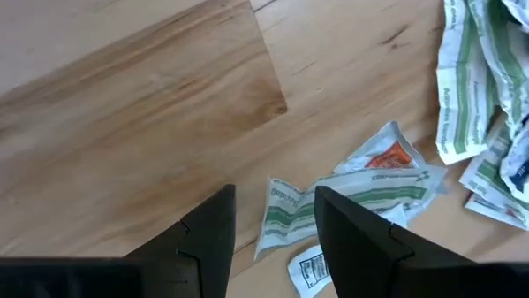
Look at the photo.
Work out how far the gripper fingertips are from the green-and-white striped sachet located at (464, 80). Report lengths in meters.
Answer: around 0.090 m
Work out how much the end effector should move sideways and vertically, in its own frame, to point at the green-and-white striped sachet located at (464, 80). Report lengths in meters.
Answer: right: 0.077 m, up: 0.043 m
